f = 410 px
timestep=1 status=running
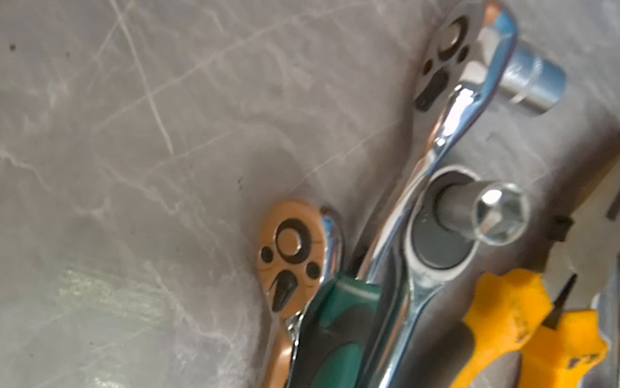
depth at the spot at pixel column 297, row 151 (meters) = 0.145
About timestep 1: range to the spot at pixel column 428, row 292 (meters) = 0.141
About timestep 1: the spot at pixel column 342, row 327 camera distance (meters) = 0.128
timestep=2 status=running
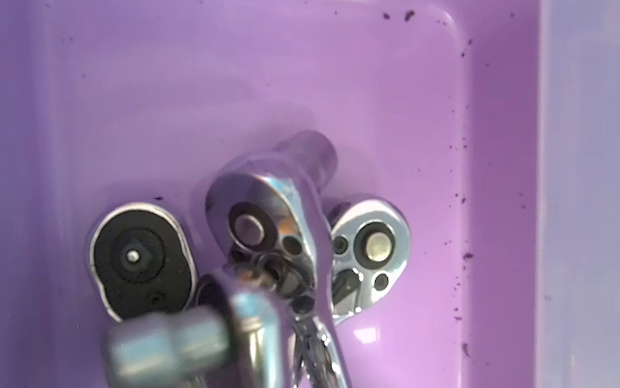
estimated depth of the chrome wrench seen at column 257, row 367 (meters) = 0.079
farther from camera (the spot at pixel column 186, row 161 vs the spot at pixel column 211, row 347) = spot at pixel column 186, row 161
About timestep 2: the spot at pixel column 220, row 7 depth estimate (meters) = 0.127
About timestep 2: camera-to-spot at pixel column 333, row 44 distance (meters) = 0.140
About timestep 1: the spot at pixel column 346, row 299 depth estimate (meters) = 0.129
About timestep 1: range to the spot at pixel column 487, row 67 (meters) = 0.131
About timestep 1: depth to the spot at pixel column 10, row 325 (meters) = 0.128
